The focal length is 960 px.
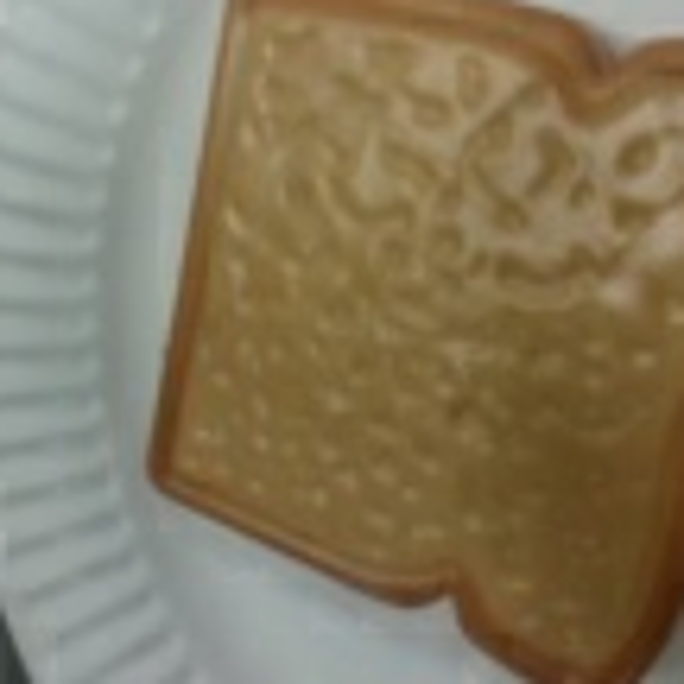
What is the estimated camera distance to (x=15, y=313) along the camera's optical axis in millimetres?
171

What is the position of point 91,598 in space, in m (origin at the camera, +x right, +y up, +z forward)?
(-0.045, -0.046, 0.172)

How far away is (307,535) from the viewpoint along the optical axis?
0.461ft

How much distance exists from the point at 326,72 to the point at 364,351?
0.038m

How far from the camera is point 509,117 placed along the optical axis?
12.0 cm

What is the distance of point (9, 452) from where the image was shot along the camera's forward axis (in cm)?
17.4

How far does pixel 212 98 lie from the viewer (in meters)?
0.140

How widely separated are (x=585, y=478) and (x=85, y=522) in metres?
0.095

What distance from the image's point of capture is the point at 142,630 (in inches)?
6.71

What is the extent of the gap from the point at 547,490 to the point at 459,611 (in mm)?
22

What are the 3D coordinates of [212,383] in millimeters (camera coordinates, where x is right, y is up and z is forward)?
(-20, -6, 146)

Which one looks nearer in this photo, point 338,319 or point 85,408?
point 338,319

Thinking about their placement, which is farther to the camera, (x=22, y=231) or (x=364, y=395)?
(x=22, y=231)

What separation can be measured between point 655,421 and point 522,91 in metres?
0.043

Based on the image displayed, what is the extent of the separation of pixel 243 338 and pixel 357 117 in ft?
0.118

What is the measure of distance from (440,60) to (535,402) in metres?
0.045

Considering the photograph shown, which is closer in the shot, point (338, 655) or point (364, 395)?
point (364, 395)

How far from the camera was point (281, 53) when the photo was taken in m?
0.133

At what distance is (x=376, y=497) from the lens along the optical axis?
0.440 ft

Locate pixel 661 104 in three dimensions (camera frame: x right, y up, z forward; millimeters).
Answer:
(36, 27, 111)

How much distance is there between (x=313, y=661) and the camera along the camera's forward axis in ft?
0.527
